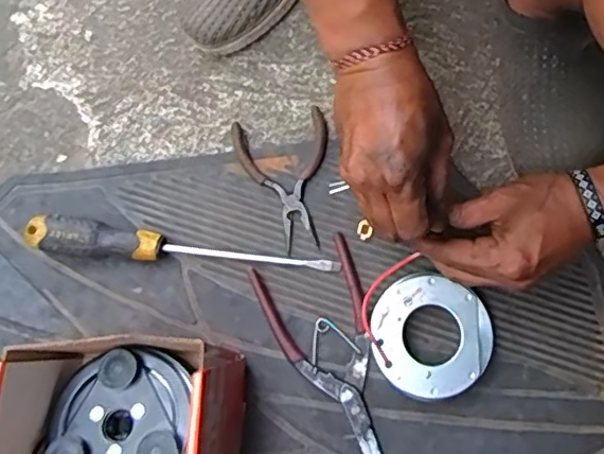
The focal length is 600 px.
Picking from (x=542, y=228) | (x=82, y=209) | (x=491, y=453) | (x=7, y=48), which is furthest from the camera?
(x=7, y=48)

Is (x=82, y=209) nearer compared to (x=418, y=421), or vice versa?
(x=418, y=421)

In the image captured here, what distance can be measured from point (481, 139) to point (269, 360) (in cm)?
25.9

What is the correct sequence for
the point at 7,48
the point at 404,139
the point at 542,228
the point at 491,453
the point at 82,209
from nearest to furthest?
1. the point at 404,139
2. the point at 542,228
3. the point at 491,453
4. the point at 82,209
5. the point at 7,48

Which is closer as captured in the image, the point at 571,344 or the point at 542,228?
the point at 542,228

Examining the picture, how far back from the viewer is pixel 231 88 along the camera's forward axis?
56.7 centimetres

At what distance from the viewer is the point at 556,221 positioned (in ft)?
1.332

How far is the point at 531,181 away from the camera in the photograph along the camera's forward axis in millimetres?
427

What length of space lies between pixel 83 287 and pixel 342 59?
31.5 centimetres

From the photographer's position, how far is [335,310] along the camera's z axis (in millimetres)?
509

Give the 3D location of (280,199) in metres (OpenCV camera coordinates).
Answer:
(-0.018, -0.025, 0.530)

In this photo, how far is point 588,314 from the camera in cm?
49.0

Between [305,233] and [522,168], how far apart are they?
0.628 ft

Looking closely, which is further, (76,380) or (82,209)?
(82,209)

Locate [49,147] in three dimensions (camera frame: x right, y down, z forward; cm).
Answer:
(-23.6, -7.6, 58.5)

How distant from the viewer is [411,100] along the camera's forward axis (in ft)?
1.188

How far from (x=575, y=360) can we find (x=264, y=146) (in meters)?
0.316

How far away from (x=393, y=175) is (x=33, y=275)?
0.350m

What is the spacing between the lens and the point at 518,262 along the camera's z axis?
1.314 feet

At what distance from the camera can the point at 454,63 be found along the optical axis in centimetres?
53.3

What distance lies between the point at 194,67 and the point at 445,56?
0.239 metres

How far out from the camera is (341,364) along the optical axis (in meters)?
0.497

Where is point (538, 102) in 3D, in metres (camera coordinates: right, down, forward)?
(0.195, -0.102, 0.474)
